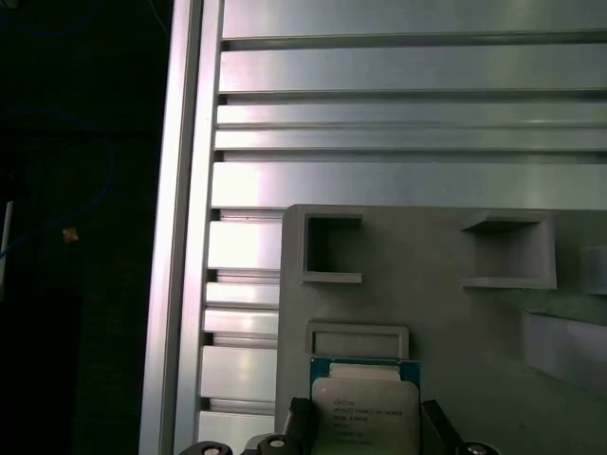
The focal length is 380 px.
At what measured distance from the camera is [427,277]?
0.221 metres

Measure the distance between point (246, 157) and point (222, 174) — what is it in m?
0.019

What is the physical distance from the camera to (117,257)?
1.029 meters

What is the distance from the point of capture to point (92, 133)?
1.080m

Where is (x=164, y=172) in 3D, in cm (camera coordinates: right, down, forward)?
(-9.1, -3.9, 24.6)

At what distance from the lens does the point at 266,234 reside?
23.8cm

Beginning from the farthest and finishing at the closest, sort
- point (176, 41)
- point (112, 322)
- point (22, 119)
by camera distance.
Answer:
point (22, 119)
point (112, 322)
point (176, 41)

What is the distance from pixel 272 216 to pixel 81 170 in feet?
3.430

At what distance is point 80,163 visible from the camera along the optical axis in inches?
42.17

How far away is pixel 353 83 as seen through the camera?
24.4 cm

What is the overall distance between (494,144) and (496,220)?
67mm

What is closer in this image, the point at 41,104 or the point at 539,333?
the point at 539,333

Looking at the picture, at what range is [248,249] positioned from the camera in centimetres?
23.8

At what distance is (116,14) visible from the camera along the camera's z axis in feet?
3.691

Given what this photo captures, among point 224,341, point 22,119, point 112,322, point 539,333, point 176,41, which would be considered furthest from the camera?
point 22,119

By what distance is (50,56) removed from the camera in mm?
1129

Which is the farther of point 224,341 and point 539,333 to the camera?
point 224,341

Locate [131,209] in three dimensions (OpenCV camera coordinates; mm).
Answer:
(-479, -62, 1042)

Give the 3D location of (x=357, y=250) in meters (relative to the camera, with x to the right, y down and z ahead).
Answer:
(0.032, 0.011, 0.226)

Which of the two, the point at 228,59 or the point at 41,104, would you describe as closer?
the point at 228,59

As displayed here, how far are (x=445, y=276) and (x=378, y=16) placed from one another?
0.175 meters

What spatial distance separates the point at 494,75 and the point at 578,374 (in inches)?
7.02

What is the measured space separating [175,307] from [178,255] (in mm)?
33
